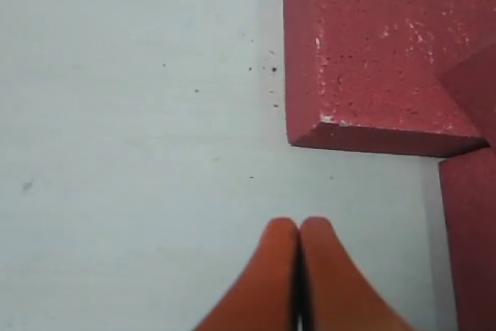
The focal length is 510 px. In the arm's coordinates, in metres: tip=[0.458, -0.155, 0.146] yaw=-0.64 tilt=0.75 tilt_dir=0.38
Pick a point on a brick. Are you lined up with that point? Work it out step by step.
Brick: pixel (380, 19)
Where the gripper would land if it went straight down: (160, 258)
Offset right in the image: about 0.106 m
Offset up in the image: about 0.132 m
Image right, in the arm's axes = (cos(yaw), sin(yaw)) = (cos(-0.64), sin(-0.64)) = (0.802, -0.597)
Image up, in the arm's axes = (-sin(yaw), cos(yaw)) = (0.597, 0.802)
Move = offset right * image right + offset up * image up = 0.106 * (0.802, -0.597) + 0.132 * (0.597, 0.802) = (0.164, 0.043) m
Target = tip + move = (0.458, -0.155) + (0.164, 0.043) = (0.622, -0.112) m
Distance to move = sqrt(0.164^2 + 0.043^2) = 0.170 m
Lined up (within 0.02 m)? 0.170 >= 0.02, so no
